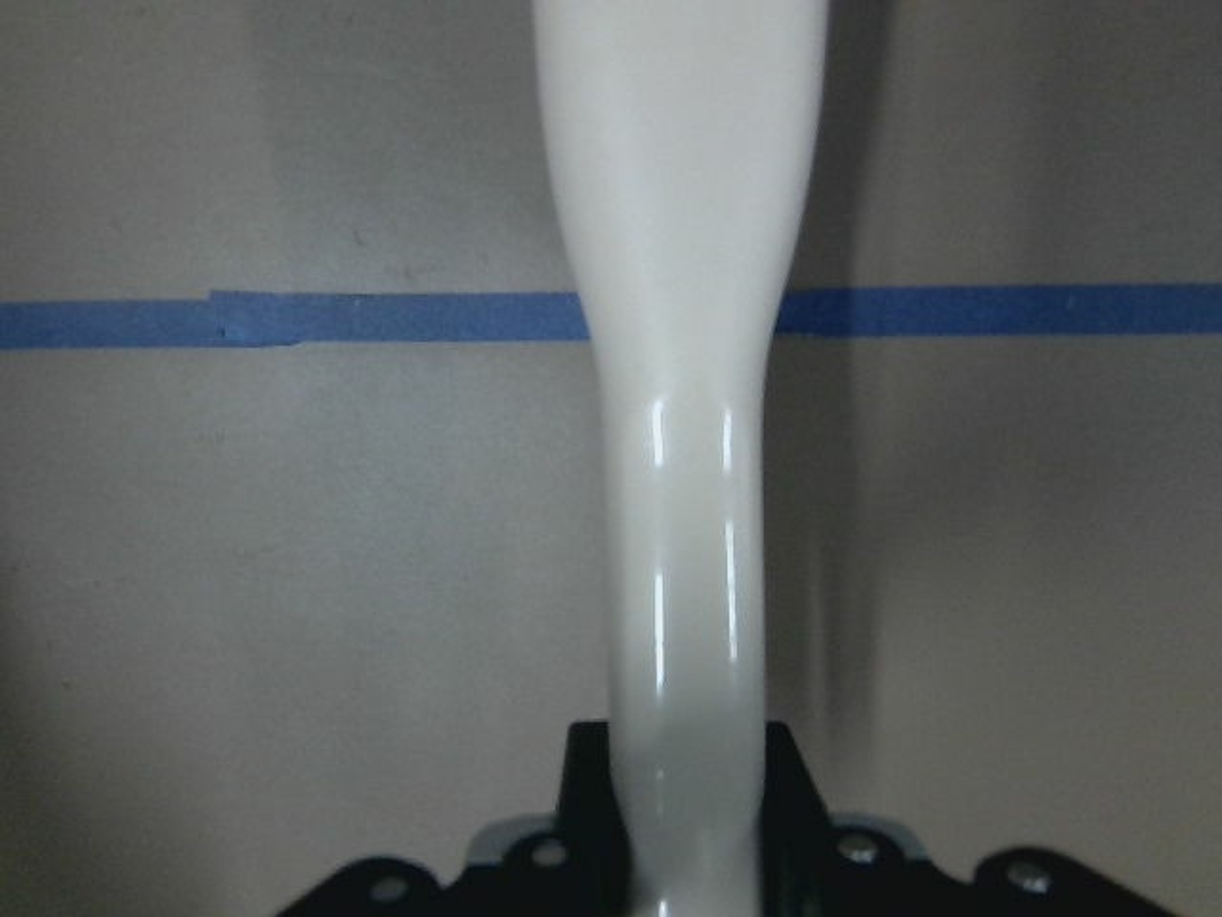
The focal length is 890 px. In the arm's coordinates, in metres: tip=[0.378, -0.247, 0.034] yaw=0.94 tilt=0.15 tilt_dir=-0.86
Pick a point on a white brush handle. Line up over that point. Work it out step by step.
White brush handle: at (680, 104)
Going straight down, the gripper lands at: (680, 780)
Offset right in the image ~ 0.000 m
Offset up in the image ~ 0.113 m
Image right, in the arm's axes = (cos(yaw), sin(yaw)) = (cos(0.94), sin(0.94)) = (0.590, 0.808)
Image up, in the arm's axes = (-sin(yaw), cos(yaw)) = (-0.808, 0.590)
Move = offset right * image right + offset up * image up = 0.000 * (0.590, 0.808) + 0.113 * (-0.808, 0.590) = (-0.091, 0.067) m
New position = tip + move = (0.378, -0.247) + (-0.091, 0.067) = (0.287, -0.180) m
Length of the move = sqrt((-0.091)**2 + 0.067**2) = 0.113 m
Lined up already (within 0.02 m)? 0.113 >= 0.02, so no
